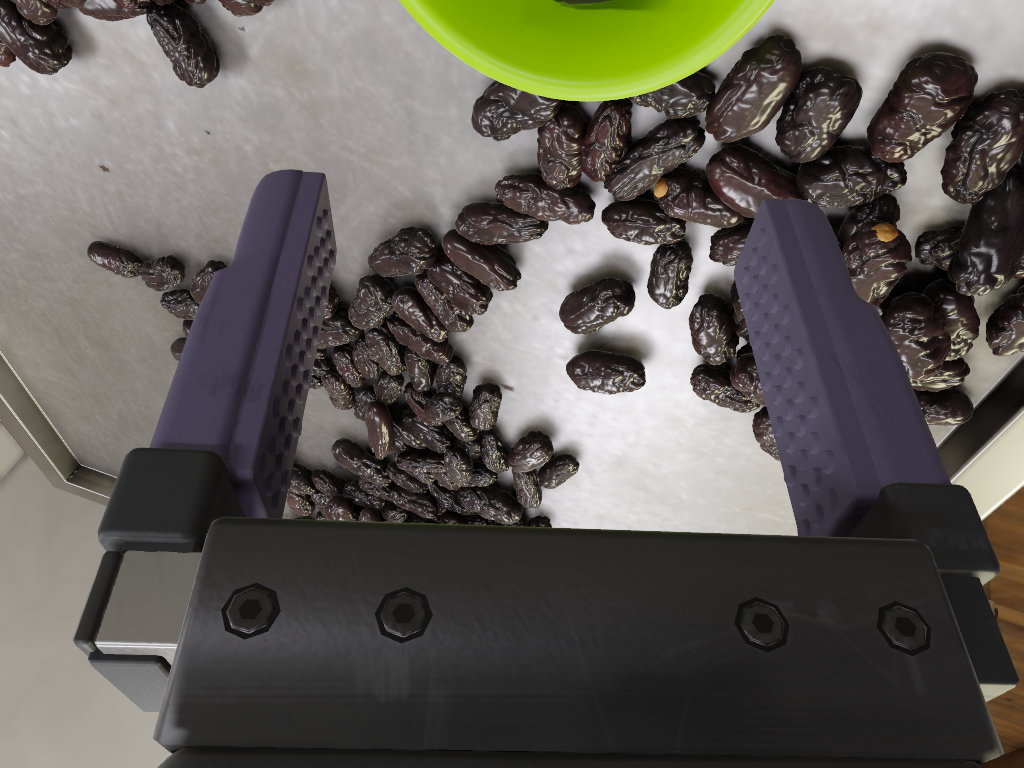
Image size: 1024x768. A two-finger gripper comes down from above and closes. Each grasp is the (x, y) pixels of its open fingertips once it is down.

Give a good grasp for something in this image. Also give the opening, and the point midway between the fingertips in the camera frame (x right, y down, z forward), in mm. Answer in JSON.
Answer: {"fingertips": [[92, 220], [127, 279]], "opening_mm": 50, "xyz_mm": [-264, -87, 503]}

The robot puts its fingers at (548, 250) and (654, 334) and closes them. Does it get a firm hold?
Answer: Yes

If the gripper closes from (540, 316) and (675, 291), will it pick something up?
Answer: No

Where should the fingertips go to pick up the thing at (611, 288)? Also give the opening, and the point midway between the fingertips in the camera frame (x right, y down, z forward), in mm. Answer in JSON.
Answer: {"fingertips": [[567, 268], [627, 323]], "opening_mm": 44, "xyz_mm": [44, -44, 390]}

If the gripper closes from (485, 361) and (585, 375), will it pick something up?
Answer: No

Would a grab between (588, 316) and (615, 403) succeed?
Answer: No

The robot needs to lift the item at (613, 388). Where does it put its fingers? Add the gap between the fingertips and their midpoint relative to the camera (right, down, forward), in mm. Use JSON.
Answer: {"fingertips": [[554, 356], [662, 367]], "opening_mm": 62, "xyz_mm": [53, -12, 425]}

